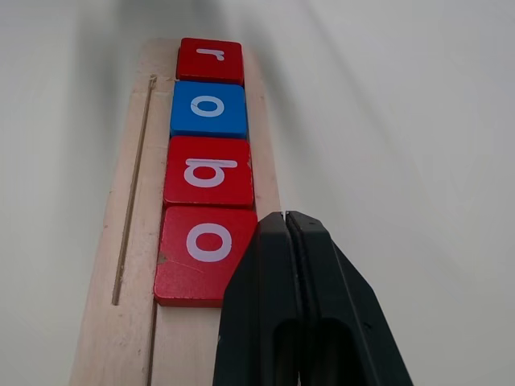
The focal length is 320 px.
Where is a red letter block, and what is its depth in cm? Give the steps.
Location: (204, 240)
Endpoints: (198, 306), (212, 207)
Apparent size = sqrt((212 - 198)^2 + (306 - 207)^2) = 100 px
Actual size: about 3.3 cm
Depth = focal length * actual size / apparent size = 320 * 3.3 / 100 = 10.6 cm
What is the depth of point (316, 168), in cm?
14.3
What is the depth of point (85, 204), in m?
0.115
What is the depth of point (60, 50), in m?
0.158
